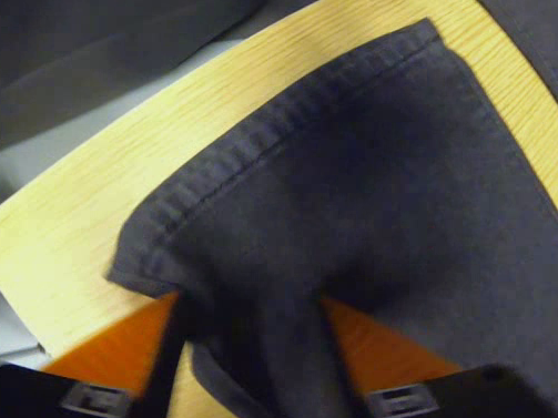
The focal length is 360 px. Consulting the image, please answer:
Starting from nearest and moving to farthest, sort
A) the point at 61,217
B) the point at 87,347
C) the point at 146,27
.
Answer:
the point at 87,347
the point at 61,217
the point at 146,27

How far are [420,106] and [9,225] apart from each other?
234mm

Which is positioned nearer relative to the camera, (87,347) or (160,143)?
(87,347)

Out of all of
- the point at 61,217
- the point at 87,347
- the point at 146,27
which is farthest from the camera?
the point at 146,27

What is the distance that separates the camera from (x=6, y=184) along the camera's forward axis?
97.8cm

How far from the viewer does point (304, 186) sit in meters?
0.16

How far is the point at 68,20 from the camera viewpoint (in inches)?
17.99

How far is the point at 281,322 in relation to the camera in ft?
0.53

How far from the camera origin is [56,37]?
0.49 metres

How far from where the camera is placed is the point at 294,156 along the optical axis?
16.2 centimetres

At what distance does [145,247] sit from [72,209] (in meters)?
0.05

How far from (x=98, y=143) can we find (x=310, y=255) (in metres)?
0.12

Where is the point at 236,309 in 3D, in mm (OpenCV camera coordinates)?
(-19, 55, 162)

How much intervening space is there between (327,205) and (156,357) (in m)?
0.10

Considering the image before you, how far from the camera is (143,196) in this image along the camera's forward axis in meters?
0.16

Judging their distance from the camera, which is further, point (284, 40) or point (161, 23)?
point (161, 23)

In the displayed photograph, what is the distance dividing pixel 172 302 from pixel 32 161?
115.1cm

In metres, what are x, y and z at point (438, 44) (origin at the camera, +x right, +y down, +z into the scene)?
(0.094, -0.101, 0.167)

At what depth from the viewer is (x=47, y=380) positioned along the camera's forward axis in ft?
0.22

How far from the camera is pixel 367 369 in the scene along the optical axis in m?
0.09

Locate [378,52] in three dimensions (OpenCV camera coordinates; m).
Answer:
(0.054, -0.090, 0.163)

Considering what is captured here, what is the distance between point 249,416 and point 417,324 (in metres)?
0.10
